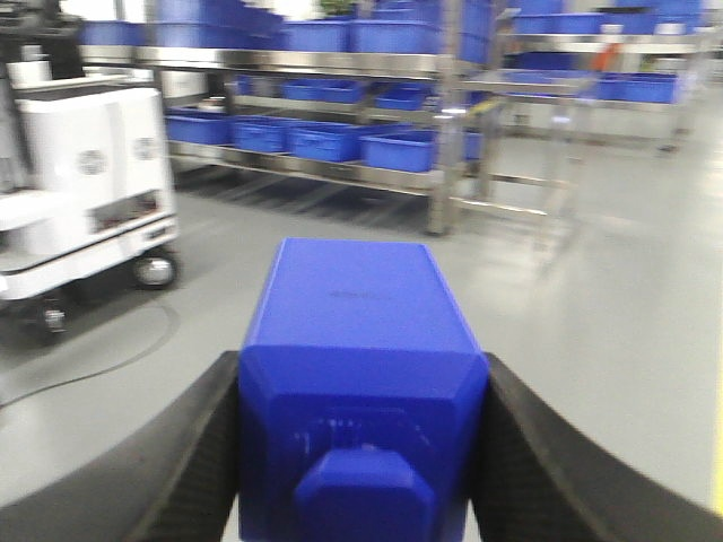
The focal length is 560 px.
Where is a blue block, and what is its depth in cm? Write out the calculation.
Position in the image: (359, 340)
Edge pixels: (240, 390), (485, 390)
Apparent size = 485 - 240 = 245 px
Physical size ≈ 4.8 cm
Distance = focal length * physical size / apparent size = 560 * 4.8 / 245 = 11.0 cm
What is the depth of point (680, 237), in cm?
289.0
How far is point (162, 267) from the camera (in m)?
2.406
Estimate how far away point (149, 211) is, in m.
2.300
